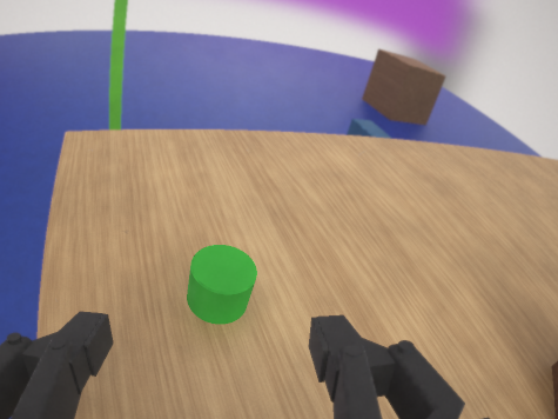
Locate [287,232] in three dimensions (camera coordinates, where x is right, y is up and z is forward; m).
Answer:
(0.005, -0.015, 0.226)

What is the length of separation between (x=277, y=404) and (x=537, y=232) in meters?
0.36

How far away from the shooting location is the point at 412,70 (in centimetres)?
247.8

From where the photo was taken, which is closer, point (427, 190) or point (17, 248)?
point (427, 190)

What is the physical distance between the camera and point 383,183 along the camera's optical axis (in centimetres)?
31.5

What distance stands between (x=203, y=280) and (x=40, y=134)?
172.2 centimetres

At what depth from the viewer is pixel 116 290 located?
158 mm

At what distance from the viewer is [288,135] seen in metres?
0.34

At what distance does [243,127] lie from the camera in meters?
1.93

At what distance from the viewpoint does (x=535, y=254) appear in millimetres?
291

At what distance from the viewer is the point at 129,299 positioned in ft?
0.51

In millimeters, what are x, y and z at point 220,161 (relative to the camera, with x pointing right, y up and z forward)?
(-46, 37, 274)

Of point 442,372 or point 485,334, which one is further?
point 485,334

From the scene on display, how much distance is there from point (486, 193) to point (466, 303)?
20.9 centimetres

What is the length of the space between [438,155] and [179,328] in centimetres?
38.0

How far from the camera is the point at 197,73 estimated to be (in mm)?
2537

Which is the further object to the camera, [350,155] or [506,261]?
[350,155]

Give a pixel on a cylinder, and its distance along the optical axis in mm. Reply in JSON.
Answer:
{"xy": [220, 284], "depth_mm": 148}
